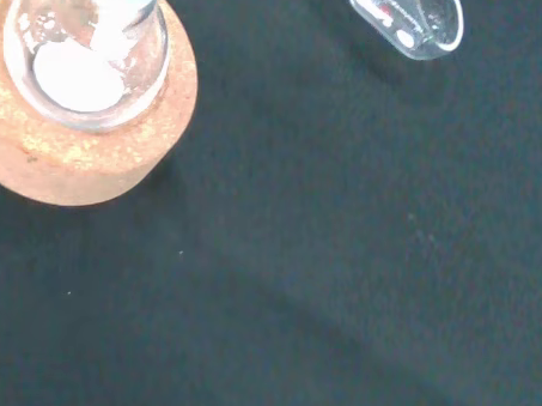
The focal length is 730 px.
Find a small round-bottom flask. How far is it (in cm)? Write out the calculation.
Pixel: (84, 31)
Endpoints: (4, 47), (168, 47)
Size in pixels = 168 - 4 = 164 px
Real size ≈ 4.8 cm
Distance = focal length · real size / size in pixels = 730 · 4.8 / 164 = 21.4 cm
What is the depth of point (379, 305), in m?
0.28
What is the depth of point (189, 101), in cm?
23.8
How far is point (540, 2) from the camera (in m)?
0.38
